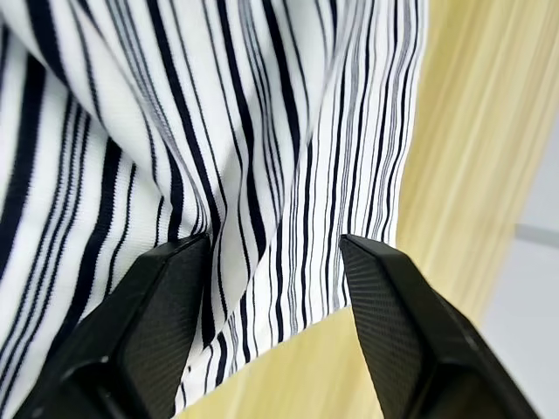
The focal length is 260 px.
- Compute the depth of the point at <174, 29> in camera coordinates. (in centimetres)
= 6.8
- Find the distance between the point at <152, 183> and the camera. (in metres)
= 0.079
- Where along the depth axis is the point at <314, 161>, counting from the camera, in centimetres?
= 12.6
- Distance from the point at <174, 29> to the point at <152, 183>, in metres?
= 0.041
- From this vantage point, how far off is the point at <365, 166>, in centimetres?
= 15.7
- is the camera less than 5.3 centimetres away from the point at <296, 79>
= No
